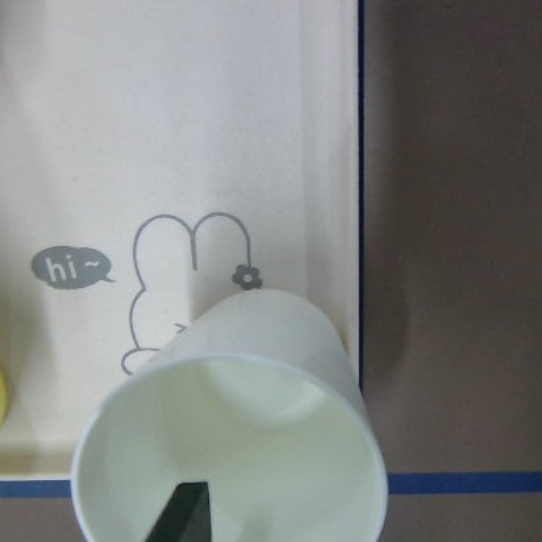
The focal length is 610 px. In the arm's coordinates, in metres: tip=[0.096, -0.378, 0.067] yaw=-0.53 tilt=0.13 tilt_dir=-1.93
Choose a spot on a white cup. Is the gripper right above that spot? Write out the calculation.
White cup: at (247, 405)
Where the gripper would land: (380, 375)
Error right in the picture ≈ -0.052 m
Error up in the picture ≈ -0.011 m
Picture right, in the arm's axes = (cos(yaw), sin(yaw)) = (cos(-0.53), sin(-0.53)) = (0.863, -0.506)
Picture up, in the arm's axes = (-sin(yaw), cos(yaw)) = (0.506, 0.863)
Move = error right * picture right + error up * picture up = -0.052 * (0.863, -0.506) + (-0.011) * (0.506, 0.863) = (-0.050, 0.017) m
Target = tip + move = (0.096, -0.378) + (-0.050, 0.017) = (0.046, -0.361) m
Length of the move = sqrt((-0.050)^2 + 0.017^2) = 0.053 m
Lined up (within 0.02 m)? 0.053 >= 0.02, so no
